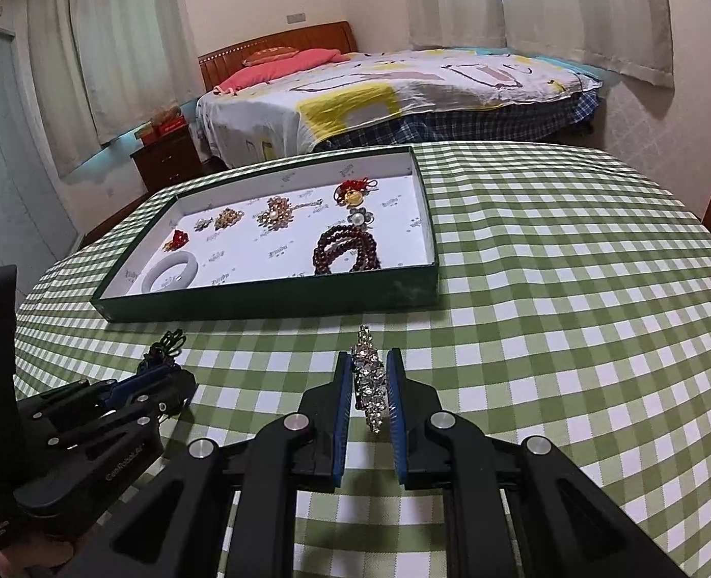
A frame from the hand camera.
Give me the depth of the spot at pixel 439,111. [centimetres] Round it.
I'd estimate 63 centimetres.
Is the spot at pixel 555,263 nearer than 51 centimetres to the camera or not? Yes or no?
Yes
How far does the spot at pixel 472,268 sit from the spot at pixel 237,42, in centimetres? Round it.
271 centimetres or so.
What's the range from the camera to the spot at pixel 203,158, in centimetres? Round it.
I'd say 216 centimetres.
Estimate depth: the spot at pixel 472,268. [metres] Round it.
I'd estimate 0.22 metres.
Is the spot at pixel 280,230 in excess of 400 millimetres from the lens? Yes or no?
No
